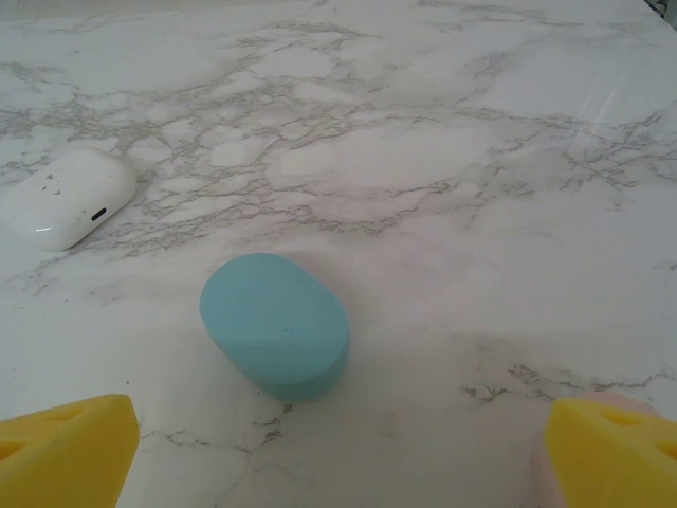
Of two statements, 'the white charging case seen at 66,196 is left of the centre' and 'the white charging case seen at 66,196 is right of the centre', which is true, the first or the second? the first
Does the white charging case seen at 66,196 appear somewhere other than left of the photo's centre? no
